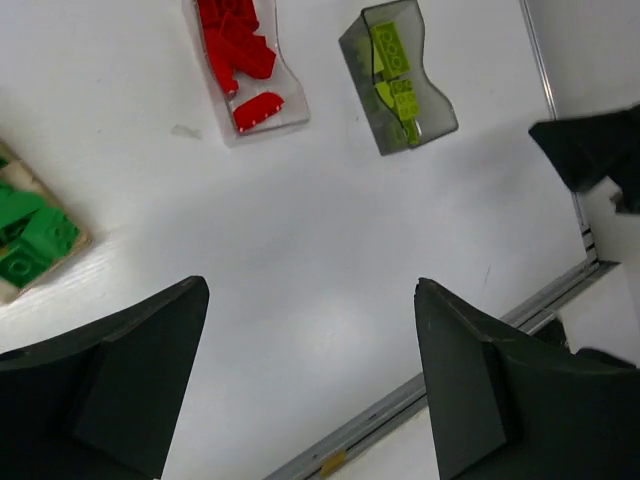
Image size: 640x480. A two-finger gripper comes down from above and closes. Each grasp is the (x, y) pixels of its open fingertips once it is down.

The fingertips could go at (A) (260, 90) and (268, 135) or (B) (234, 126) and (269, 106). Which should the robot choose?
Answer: A

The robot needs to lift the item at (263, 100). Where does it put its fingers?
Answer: [[241, 96], [262, 136]]

